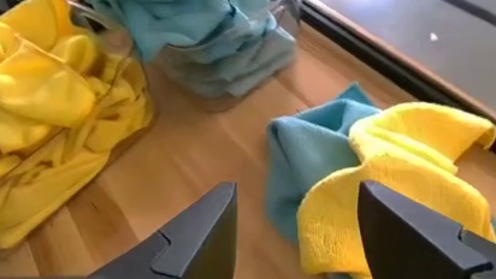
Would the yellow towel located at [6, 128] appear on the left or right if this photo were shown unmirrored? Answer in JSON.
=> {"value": "left"}
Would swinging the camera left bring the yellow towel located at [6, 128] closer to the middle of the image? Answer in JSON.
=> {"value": "yes"}
